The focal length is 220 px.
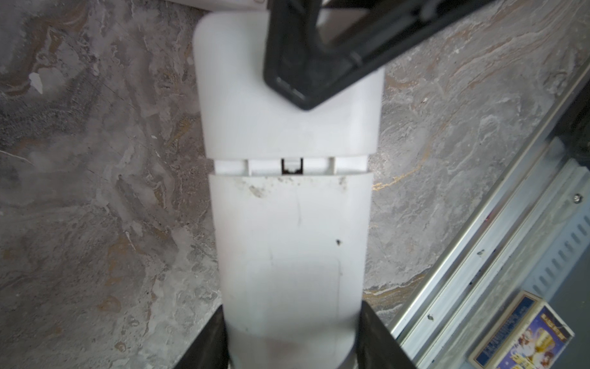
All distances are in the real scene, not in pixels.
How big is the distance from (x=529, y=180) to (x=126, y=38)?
372mm

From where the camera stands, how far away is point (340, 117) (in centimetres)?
6.4

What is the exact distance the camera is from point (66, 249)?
0.511 feet

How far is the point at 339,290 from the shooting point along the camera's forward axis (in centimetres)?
7.7

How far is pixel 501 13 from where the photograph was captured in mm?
203

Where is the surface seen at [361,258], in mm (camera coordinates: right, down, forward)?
(24, 25, 78)

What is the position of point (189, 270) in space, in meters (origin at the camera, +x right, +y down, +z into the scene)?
(-0.085, 0.065, 0.171)

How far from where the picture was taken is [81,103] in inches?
5.97

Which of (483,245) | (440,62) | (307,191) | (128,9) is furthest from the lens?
(483,245)

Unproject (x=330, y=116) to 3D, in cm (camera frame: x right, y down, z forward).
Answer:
(1.0, -1.8, 6.3)

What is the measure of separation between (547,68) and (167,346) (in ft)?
1.370

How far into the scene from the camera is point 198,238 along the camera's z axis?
0.559ft

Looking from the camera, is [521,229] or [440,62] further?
[521,229]

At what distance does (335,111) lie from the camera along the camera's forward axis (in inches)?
2.50

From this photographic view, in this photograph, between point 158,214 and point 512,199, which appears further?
point 512,199

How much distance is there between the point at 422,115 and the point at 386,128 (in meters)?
0.037

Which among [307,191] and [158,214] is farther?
[158,214]

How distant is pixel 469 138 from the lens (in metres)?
0.206

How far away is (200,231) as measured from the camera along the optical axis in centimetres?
17.0

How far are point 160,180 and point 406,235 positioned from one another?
0.704 ft

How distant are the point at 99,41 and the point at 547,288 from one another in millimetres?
458

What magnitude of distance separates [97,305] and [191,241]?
0.084 m

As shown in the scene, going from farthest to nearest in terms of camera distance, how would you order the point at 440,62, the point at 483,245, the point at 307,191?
the point at 483,245 > the point at 440,62 > the point at 307,191
